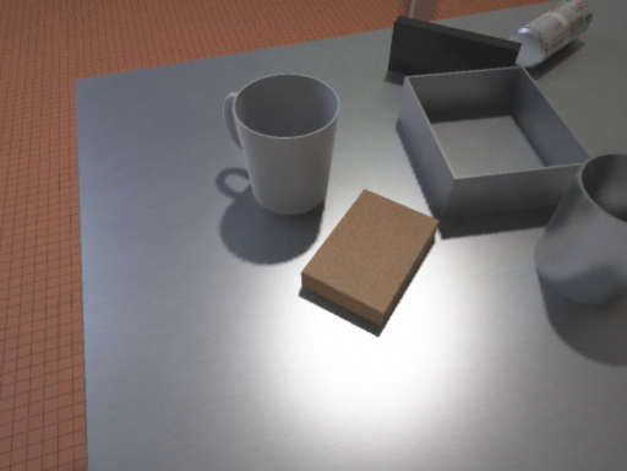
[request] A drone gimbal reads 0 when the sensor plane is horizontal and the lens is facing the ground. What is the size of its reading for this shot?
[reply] 39°.
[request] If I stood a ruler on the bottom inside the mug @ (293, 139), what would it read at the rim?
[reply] 98 mm.
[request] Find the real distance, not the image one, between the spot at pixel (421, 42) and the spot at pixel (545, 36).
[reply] 165 mm.
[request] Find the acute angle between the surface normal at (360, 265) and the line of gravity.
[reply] 0°.
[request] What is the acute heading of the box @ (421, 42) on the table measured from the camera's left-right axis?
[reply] 25°.
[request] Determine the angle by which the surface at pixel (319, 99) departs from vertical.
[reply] 4°.
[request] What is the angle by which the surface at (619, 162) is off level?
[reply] 90°.
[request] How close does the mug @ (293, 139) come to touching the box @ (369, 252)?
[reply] 36 mm.
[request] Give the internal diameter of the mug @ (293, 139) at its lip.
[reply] 94 mm.
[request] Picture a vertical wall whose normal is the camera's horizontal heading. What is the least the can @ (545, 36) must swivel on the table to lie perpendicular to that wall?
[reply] 47°.
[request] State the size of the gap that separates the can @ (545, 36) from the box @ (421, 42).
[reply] 62 mm.
